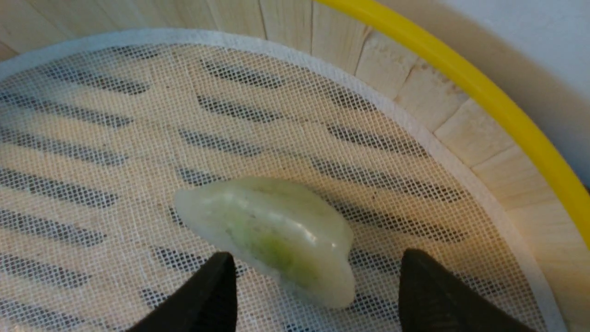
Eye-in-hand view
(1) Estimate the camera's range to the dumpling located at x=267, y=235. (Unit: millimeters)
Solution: About 122 mm.
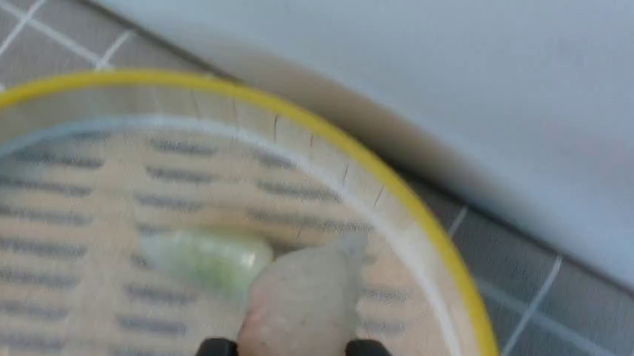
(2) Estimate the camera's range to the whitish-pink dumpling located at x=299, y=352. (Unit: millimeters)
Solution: About 108 mm.
